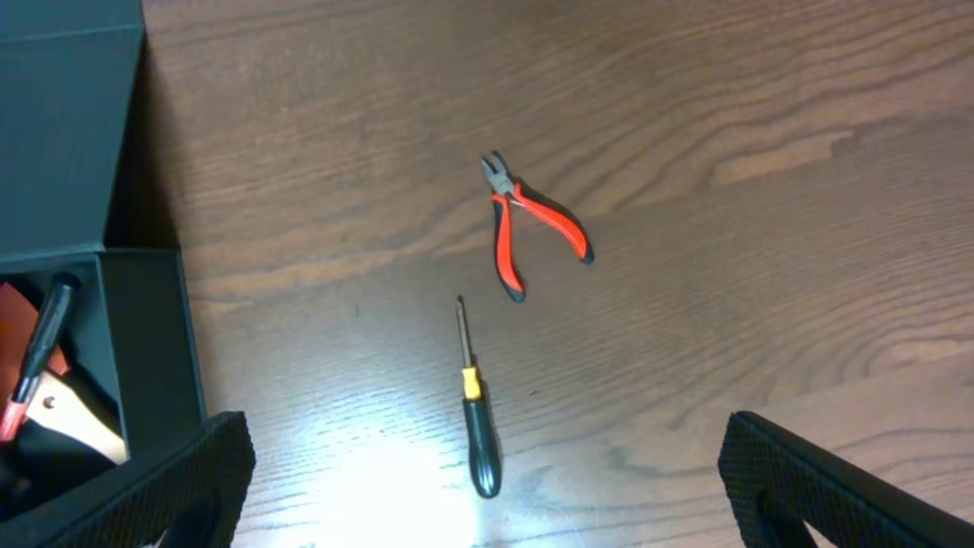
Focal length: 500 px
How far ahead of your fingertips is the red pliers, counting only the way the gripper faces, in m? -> 0.286 meters
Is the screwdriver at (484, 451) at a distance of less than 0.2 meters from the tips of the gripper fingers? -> no
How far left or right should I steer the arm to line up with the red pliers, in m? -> 0.017 meters to the right
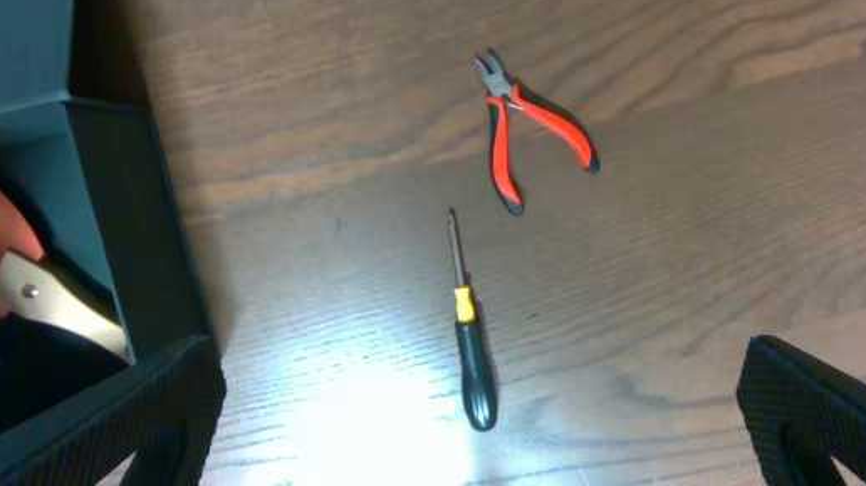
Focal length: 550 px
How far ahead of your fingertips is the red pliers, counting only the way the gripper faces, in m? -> 0.285 meters
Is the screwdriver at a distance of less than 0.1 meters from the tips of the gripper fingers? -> no
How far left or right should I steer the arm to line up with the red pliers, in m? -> 0.020 meters to the right
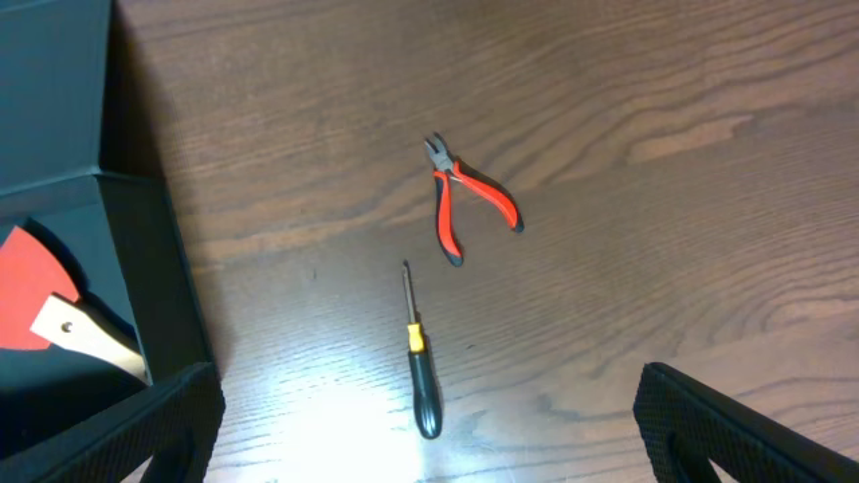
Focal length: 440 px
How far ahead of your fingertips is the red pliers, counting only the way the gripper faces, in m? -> 0.286 meters
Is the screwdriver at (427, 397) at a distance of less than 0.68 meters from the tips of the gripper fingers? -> yes
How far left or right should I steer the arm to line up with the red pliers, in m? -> 0.017 meters to the right
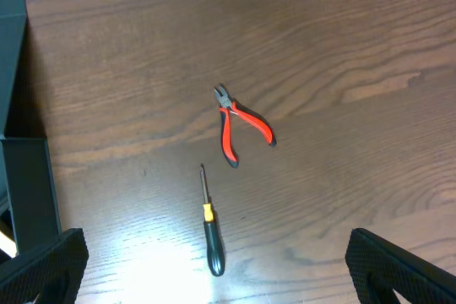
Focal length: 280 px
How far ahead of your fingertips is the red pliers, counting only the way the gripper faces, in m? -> 0.285 meters
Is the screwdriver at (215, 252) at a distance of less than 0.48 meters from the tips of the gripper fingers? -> yes
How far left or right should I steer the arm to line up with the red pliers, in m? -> 0.017 meters to the right
